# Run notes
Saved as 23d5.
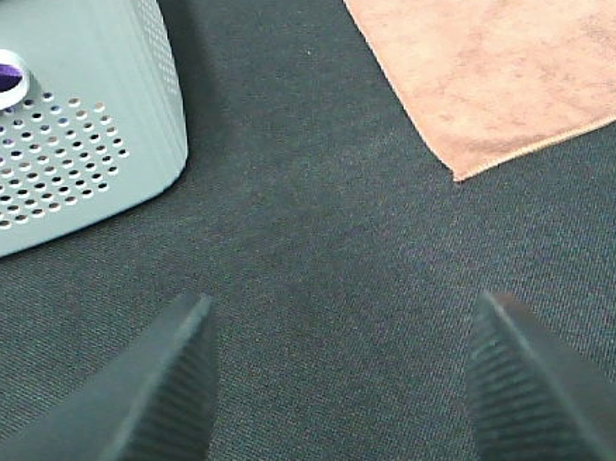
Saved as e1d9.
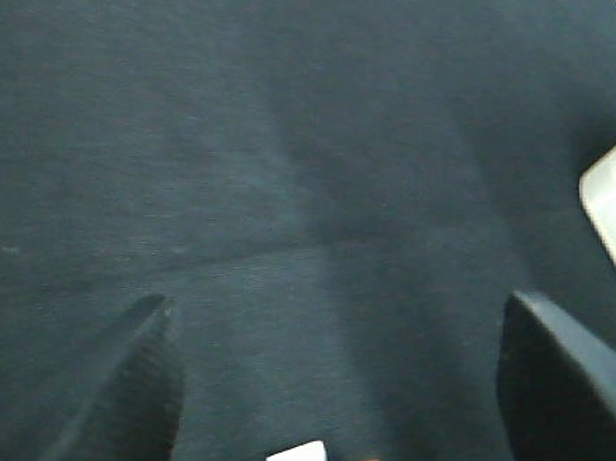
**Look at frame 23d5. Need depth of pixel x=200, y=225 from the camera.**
The photo places pixel x=200, y=225 at a depth of 45.0 cm.

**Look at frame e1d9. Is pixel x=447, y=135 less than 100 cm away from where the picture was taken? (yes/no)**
Yes

